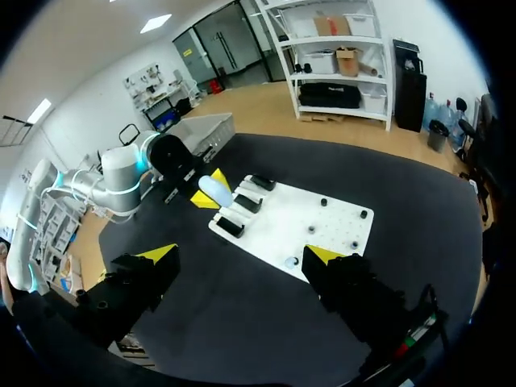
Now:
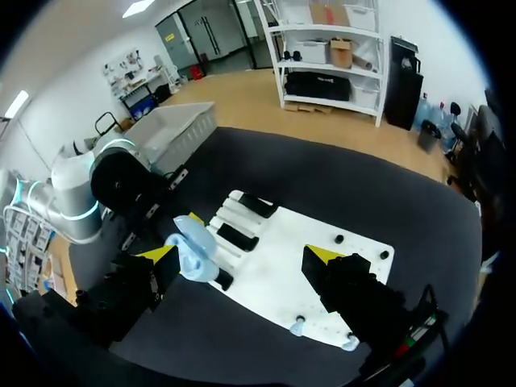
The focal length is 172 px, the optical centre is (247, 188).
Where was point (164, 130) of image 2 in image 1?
[191, 136]
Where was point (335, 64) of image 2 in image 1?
[343, 74]
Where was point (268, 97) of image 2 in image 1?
[283, 109]
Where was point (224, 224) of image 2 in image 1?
[239, 194]
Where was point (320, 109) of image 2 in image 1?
[333, 118]
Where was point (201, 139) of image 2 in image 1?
[223, 142]
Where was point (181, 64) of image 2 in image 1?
[200, 79]
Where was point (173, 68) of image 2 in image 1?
[193, 83]
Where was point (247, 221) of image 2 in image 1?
[256, 194]
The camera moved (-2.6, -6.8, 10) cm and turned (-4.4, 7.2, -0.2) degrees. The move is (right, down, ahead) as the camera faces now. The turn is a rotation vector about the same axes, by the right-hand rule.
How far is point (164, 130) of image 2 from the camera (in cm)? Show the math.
In image 1: (191, 136)
Lens distortion: too large to triangulate
Depth by eye ≈ 57.7 cm
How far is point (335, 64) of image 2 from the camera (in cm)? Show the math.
In image 1: (343, 74)
Lens distortion: too large to triangulate
Depth by eye ≈ 107.9 cm
